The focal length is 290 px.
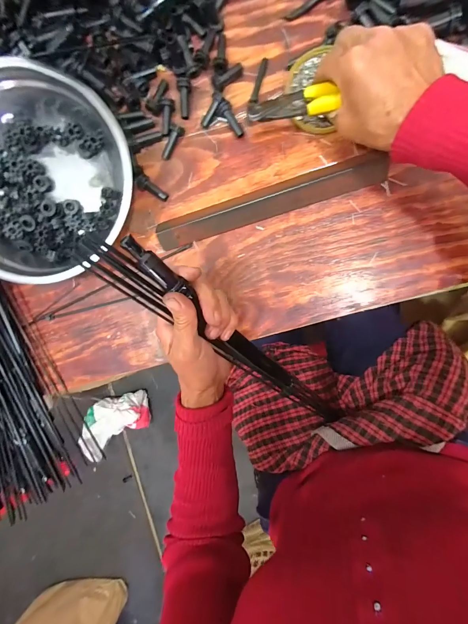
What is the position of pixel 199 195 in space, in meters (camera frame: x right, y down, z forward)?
(-0.042, -0.142, 0.356)

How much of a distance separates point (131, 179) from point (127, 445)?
1192 millimetres

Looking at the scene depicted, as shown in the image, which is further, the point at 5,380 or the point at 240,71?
the point at 5,380

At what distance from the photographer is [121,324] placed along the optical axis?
0.386 m

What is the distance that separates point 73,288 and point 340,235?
34.5 cm

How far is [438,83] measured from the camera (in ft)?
0.756

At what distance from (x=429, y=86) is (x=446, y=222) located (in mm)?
143

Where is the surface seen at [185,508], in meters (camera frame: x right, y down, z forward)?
(-0.056, 0.227, 0.339)

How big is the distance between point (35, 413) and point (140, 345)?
0.175 m

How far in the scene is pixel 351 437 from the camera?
0.429 m

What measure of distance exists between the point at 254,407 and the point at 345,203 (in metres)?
0.382

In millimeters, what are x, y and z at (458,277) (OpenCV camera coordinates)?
(248, -39, 324)

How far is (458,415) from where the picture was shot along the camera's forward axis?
0.404 metres

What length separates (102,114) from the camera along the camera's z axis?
30.5 centimetres

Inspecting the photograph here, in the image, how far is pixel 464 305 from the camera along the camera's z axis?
2.140 feet

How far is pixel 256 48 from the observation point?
0.334 metres

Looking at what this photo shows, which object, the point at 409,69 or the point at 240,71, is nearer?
the point at 409,69

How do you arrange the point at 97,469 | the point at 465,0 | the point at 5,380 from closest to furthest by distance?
1. the point at 465,0
2. the point at 5,380
3. the point at 97,469

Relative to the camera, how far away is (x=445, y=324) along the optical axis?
2.164 feet

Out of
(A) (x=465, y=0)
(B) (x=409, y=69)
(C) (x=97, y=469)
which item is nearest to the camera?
(B) (x=409, y=69)

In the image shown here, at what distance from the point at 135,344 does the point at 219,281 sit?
13.9 cm

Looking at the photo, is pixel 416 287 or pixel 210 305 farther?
pixel 416 287

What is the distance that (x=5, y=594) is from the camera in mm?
1369
